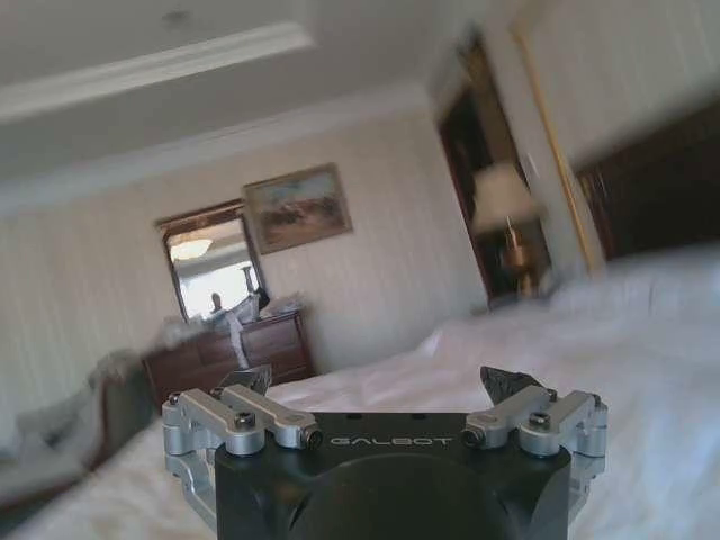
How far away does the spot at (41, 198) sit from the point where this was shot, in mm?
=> 3592 mm.
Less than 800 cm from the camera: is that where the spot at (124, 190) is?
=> Yes.
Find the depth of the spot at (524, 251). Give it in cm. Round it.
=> 249 cm.
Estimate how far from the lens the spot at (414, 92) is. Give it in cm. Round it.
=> 390 cm.
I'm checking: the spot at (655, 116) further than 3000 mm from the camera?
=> No.
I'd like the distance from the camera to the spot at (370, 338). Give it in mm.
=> 3752 mm.
